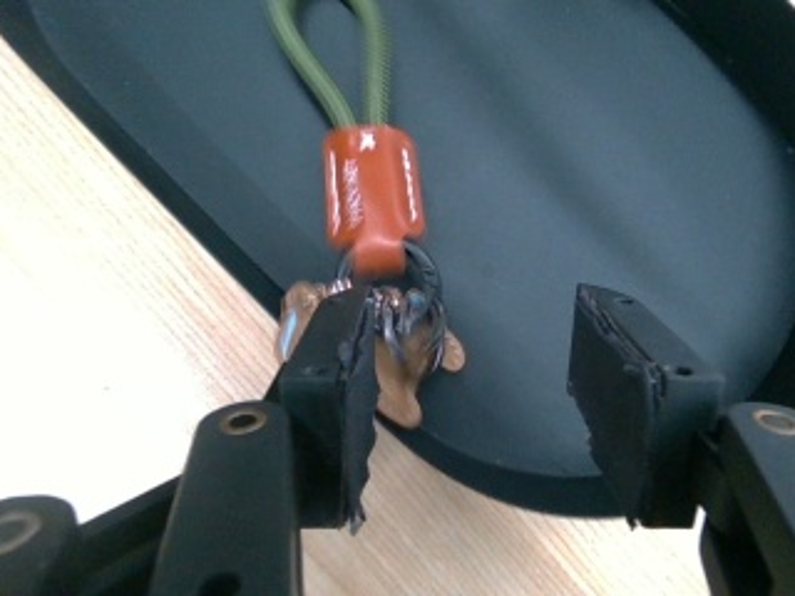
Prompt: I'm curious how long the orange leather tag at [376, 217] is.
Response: 4.3 centimetres.

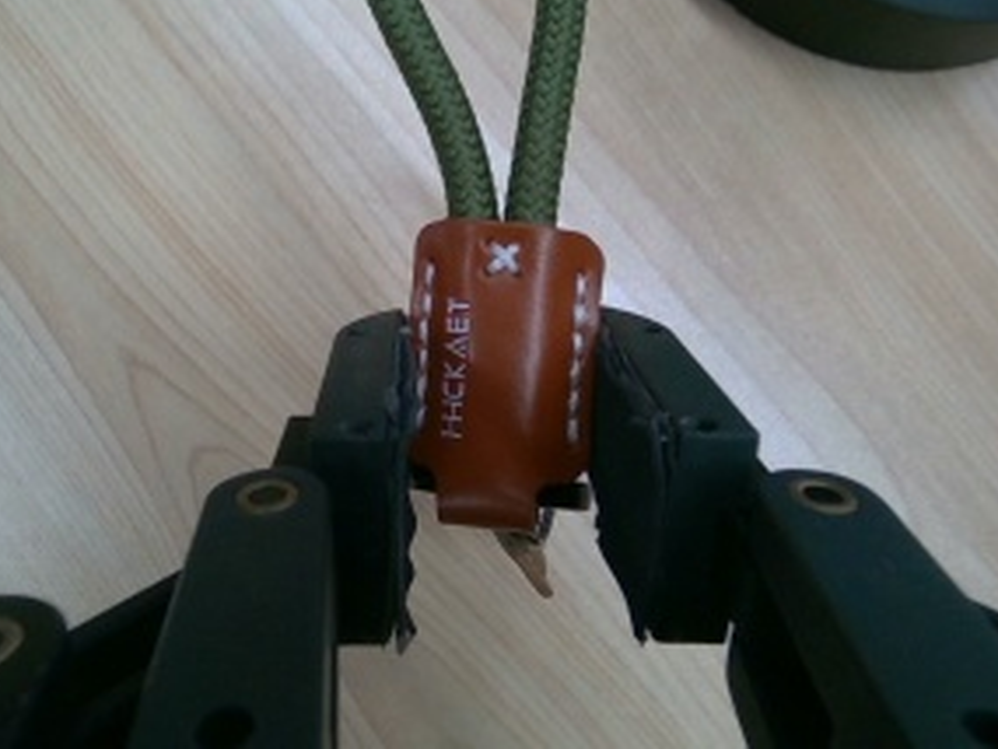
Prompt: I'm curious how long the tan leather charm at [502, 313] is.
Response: 3.7 centimetres.

